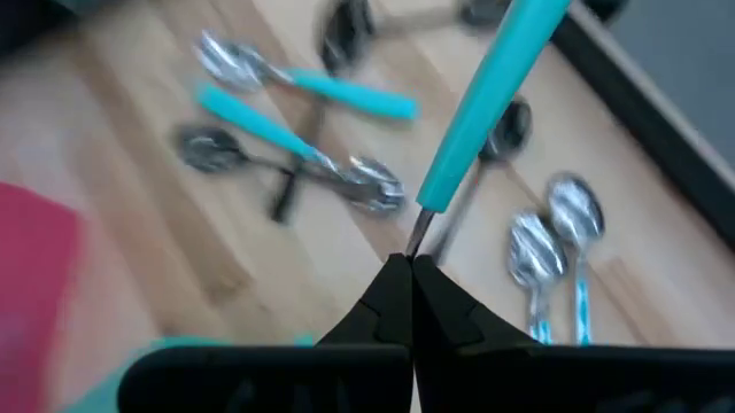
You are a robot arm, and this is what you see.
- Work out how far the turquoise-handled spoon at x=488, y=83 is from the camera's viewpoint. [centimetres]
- 9.5 centimetres.
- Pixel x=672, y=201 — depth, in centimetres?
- 29.0 centimetres.
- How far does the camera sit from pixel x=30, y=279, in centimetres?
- 29.6 centimetres.
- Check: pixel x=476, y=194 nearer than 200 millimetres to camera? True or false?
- False.
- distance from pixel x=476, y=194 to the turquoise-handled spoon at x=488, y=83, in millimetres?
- 212 millimetres.
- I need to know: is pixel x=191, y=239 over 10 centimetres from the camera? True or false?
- True.
